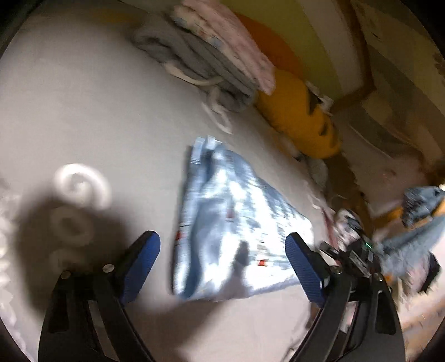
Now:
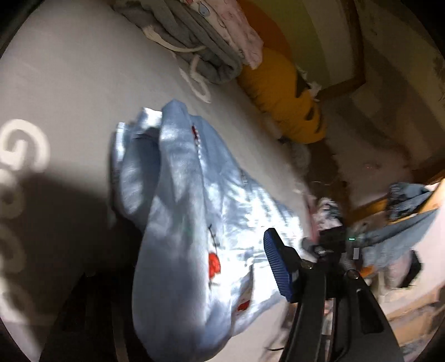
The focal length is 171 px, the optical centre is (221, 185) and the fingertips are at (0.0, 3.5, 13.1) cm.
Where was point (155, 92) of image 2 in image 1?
[184, 129]
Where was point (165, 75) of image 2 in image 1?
[190, 111]
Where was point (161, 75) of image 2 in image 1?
[186, 111]
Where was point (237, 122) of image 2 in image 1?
[255, 147]
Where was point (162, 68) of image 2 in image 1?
[186, 104]
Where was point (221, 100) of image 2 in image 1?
[240, 127]
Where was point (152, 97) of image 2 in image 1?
[182, 135]
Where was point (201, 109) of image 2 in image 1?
[224, 140]
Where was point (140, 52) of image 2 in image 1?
[166, 90]
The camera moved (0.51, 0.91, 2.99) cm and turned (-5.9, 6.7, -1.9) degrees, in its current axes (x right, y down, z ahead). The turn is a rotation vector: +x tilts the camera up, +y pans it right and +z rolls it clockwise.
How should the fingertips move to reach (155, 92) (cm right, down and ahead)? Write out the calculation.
In image 1: (184, 129)
Lens distortion: too large to triangulate
Depth by eye: about 14.1 cm
Right of the camera: about -6.5 cm
Down from the camera: about -9.2 cm
Offset = (right, down, depth) - fingertips = (-6.5, -9.2, 14.1) - (0.0, 3.5, 13.1) = (-6.5, -12.7, 1.0) cm
Between the fingers? no
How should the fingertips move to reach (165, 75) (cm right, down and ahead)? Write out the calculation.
In image 1: (190, 111)
Lens distortion: too large to triangulate
Depth by eye: about 16.4 cm
Right of the camera: about -6.6 cm
Down from the camera: about -13.0 cm
Offset = (right, down, depth) - fingertips = (-6.6, -13.0, 16.4) - (0.0, 3.5, 13.1) = (-6.6, -16.5, 3.3) cm
Between the fingers? no
